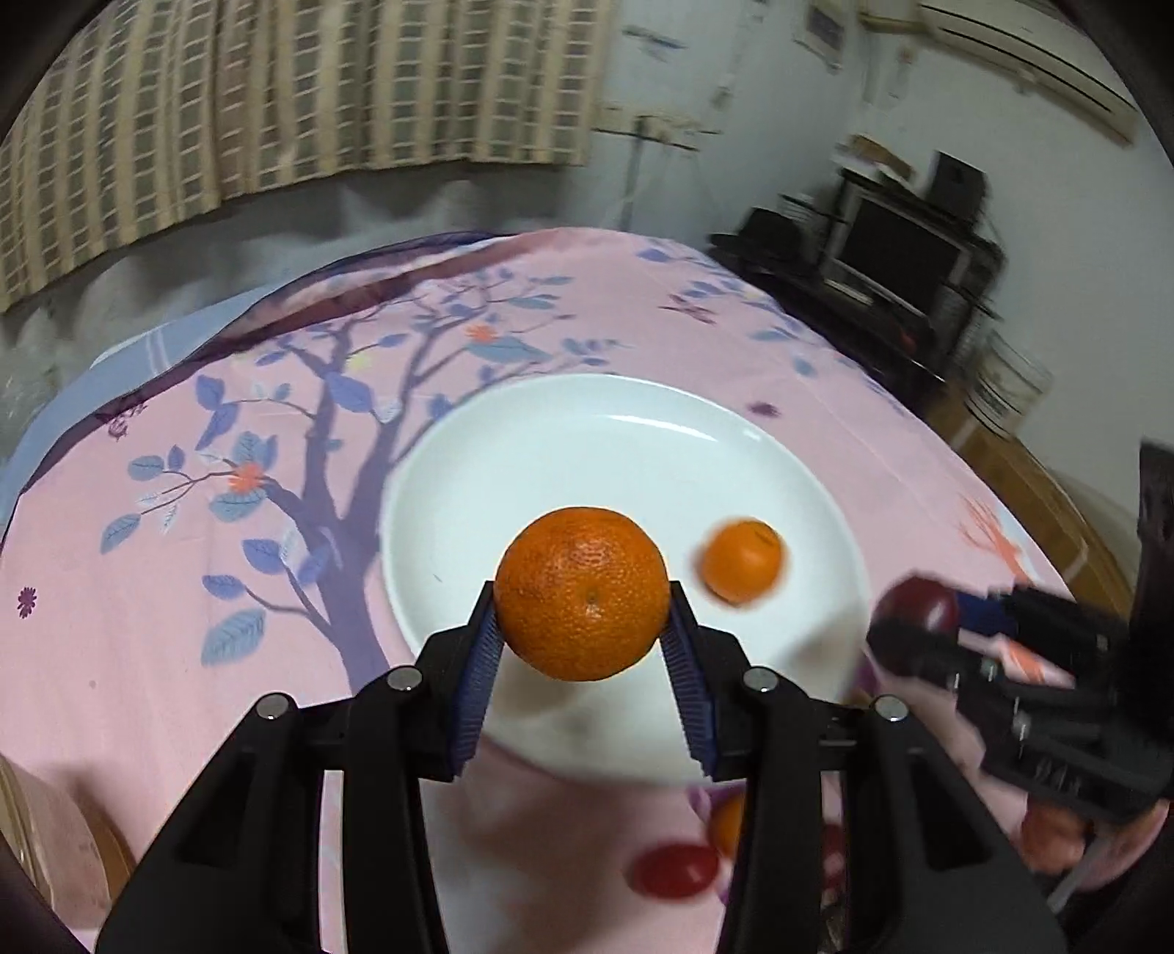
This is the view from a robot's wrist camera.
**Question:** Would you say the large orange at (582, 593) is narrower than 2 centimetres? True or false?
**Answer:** False.

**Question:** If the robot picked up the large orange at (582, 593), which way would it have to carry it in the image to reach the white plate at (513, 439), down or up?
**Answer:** Up.

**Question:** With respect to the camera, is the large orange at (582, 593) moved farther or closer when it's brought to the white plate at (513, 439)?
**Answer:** Farther.

